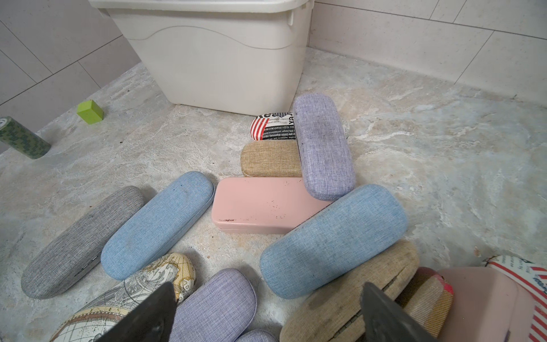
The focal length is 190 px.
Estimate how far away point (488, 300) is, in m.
0.151
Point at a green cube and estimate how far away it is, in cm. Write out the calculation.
Pixel: (89, 112)
Endpoints: (83, 119), (97, 105)
Size in pixels = √((97 - 83)² + (119 - 105)²) = 20 px
Physical size ≈ 4.2 cm
Depth = focal length · physical size / size in pixels = 190 · 4.2 / 20 = 39.9 cm
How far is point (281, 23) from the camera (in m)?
0.224
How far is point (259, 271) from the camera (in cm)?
24.4
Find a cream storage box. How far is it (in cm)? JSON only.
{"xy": [213, 59], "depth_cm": 28.7}
